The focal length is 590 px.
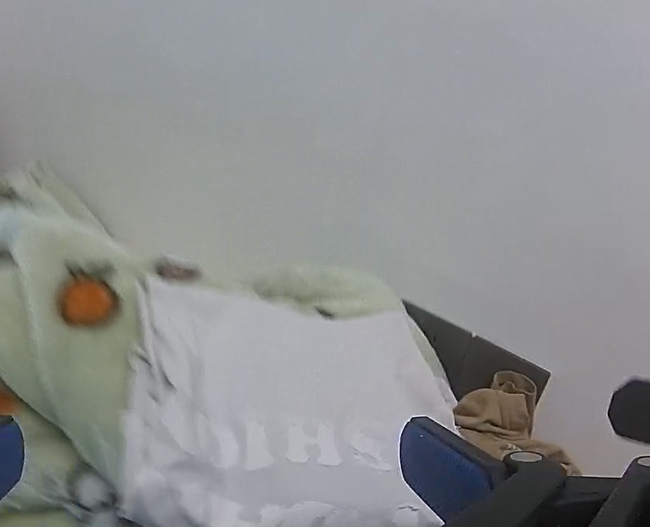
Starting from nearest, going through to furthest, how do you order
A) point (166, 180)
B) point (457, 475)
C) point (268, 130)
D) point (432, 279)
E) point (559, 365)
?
point (457, 475) < point (559, 365) < point (432, 279) < point (268, 130) < point (166, 180)

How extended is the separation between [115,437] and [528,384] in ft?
1.236

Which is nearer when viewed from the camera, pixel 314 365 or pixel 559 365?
pixel 314 365

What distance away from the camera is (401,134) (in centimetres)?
58.8

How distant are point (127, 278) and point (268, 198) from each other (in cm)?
26.7

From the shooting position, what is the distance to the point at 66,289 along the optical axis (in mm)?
433

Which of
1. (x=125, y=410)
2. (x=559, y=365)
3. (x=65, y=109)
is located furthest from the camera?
(x=65, y=109)

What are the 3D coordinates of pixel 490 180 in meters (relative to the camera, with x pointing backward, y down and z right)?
(-0.543, -0.078, 0.160)

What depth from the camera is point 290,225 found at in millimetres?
685

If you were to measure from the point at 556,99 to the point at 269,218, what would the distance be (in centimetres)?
36.3

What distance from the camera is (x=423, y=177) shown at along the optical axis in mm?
583

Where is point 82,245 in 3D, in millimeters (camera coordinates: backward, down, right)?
(-475, -17, -208)

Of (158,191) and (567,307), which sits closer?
(567,307)

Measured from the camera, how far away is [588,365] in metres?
0.510

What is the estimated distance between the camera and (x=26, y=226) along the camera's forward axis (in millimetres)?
484

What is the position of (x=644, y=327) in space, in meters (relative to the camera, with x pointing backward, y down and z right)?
(-0.474, 0.054, 0.294)

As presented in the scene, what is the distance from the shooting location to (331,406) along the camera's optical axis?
43.9cm

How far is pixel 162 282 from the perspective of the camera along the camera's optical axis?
482 millimetres

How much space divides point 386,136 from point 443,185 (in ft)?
0.264

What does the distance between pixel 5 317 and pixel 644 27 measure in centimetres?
60.7

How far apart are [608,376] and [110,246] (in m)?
0.474

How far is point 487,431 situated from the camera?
0.506 meters

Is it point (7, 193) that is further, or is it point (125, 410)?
point (7, 193)
